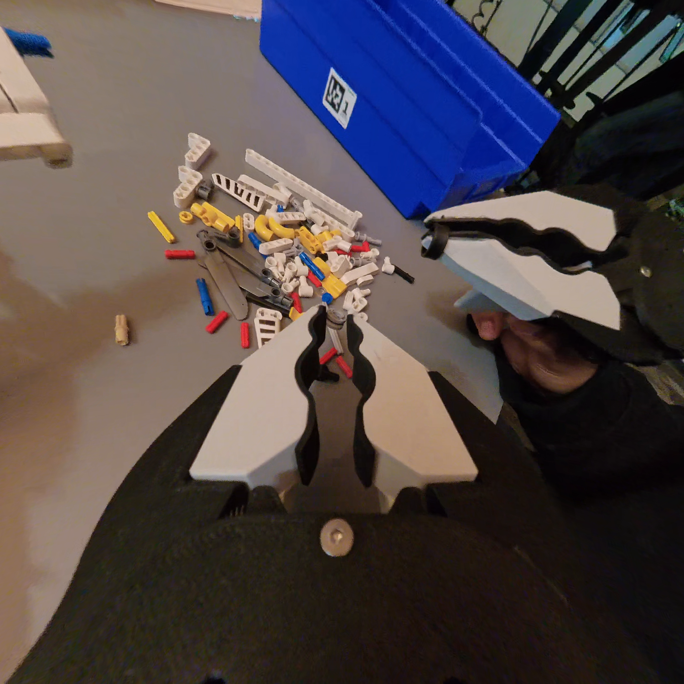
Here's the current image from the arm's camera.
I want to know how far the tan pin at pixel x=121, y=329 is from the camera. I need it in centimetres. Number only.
14
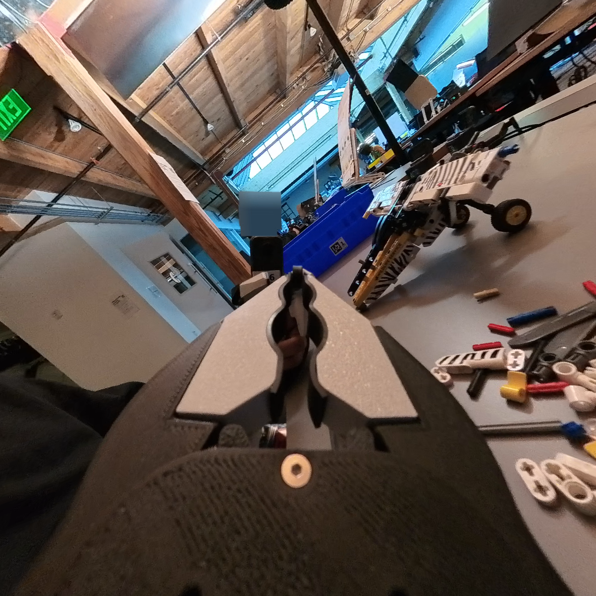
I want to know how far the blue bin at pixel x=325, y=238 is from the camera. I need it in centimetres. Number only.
61
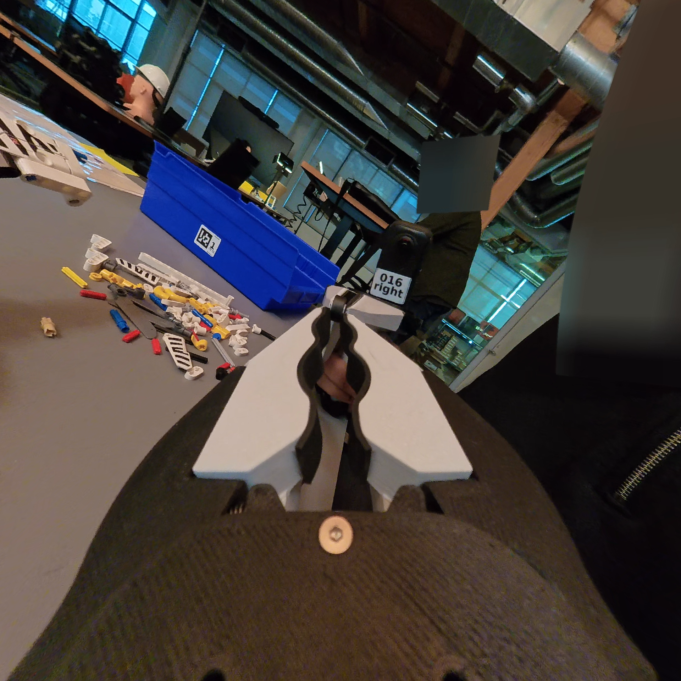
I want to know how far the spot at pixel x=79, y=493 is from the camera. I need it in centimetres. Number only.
12
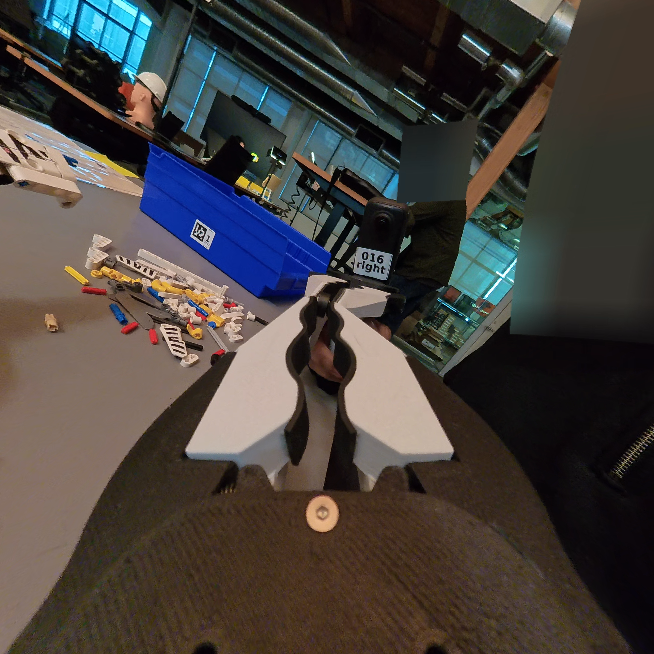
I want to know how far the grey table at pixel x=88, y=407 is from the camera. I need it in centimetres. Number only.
15
